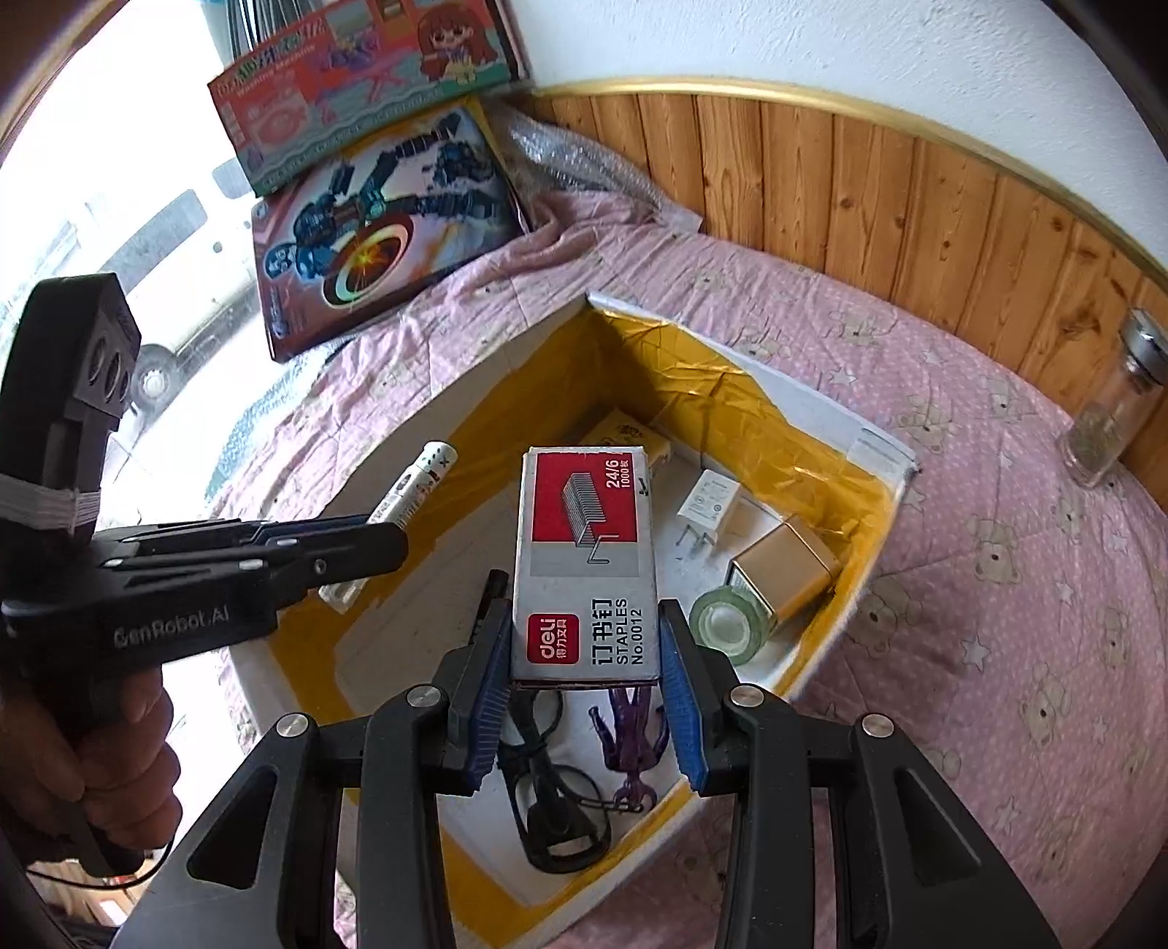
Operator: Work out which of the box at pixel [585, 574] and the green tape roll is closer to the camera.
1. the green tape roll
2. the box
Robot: 2.
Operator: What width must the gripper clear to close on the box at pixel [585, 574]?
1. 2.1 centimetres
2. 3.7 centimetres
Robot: 2.
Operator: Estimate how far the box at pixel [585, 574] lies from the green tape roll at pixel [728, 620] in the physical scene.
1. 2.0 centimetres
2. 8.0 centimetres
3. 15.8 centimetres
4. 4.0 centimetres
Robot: 3.
